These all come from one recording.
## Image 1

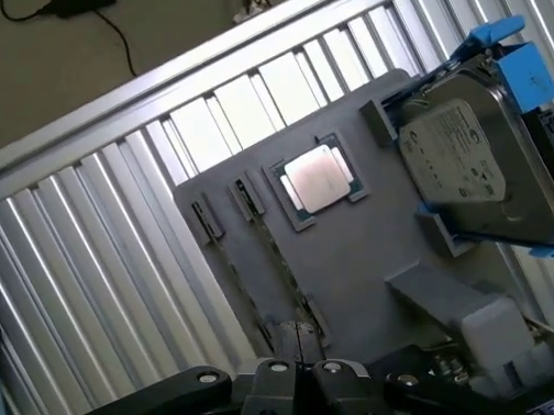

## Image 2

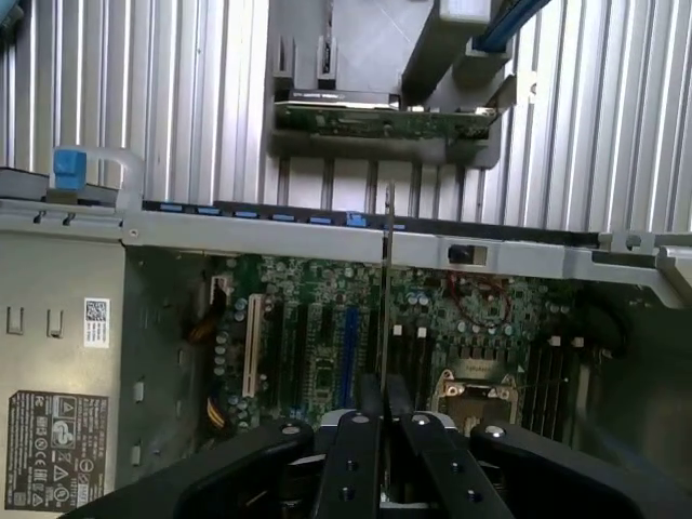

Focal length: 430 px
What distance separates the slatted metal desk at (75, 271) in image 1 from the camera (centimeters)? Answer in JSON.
{"value_cm": 34.4}
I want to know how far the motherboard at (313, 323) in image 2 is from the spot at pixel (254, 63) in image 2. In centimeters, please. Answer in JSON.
{"value_cm": 23.4}
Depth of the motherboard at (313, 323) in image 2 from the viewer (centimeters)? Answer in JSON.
{"value_cm": 36.9}
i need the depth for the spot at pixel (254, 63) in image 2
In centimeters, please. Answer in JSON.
{"value_cm": 37.1}
